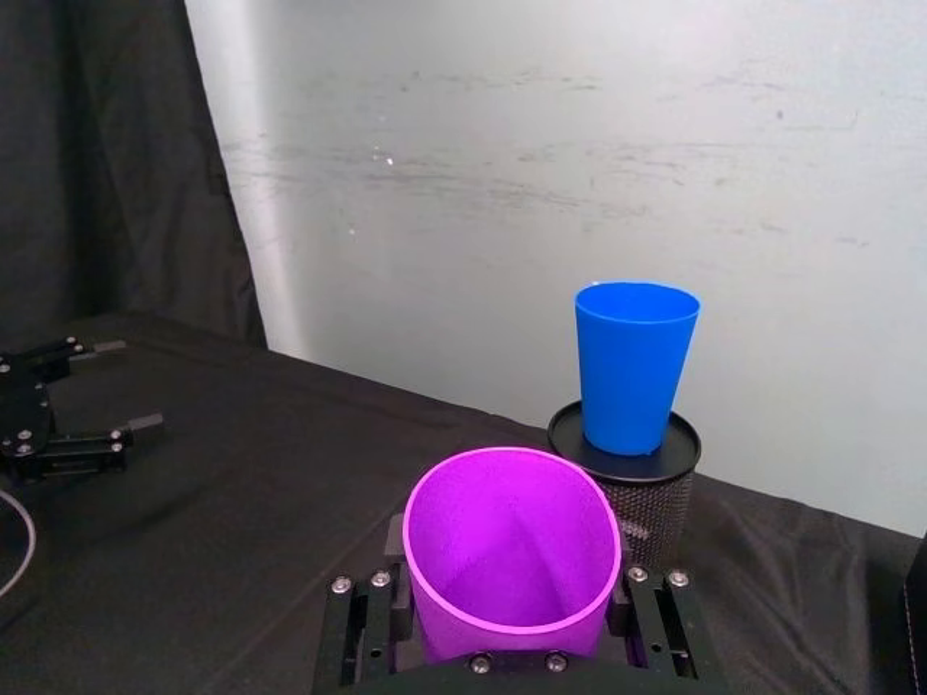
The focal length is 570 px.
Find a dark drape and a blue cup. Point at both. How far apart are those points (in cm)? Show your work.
Dark drape: at (118, 213), depth ≈ 80.9 cm
Blue cup: at (635, 326), depth ≈ 27.0 cm
Gap in the image plane ≈ 60.3 cm
Depth gap = 80.9 − 27.0 = 53.9 cm
Distance = √(gap in the image plane² + depth gap²) = √(60.3² + 53.9²) = 80.9 cm
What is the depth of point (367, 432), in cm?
50.6
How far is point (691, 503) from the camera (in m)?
0.414
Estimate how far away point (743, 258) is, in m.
0.647
